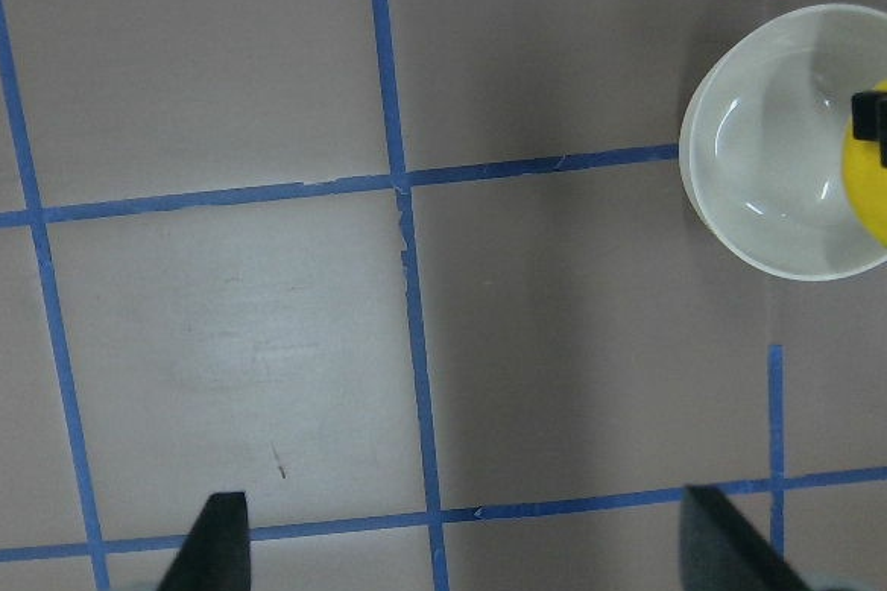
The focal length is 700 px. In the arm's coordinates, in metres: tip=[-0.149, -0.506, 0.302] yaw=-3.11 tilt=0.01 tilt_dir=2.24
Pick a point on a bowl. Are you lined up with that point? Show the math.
Bowl: at (767, 114)
Spot straight below the gripper: (423, 279)
Error right in the image: about 0.221 m
Error up in the image: about 0.103 m
Image right, in the arm's axes = (cos(yaw), sin(yaw)) = (cos(-3.11), sin(-3.11)) = (-1.000, -0.032)
Image up, in the arm's axes = (-sin(yaw), cos(yaw)) = (0.032, -1.000)
Move = error right * image right + error up * image up = 0.221 * (-1.000, -0.032) + 0.103 * (0.032, -1.000) = (-0.218, -0.110) m
Goal = tip + move = (-0.149, -0.506) + (-0.218, -0.110) = (-0.367, -0.616) m
Distance to move = sqrt((-0.218)^2 + (-0.110)^2) = 0.244 m
Lined up (within 0.02 m)? 0.244 >= 0.02, so no
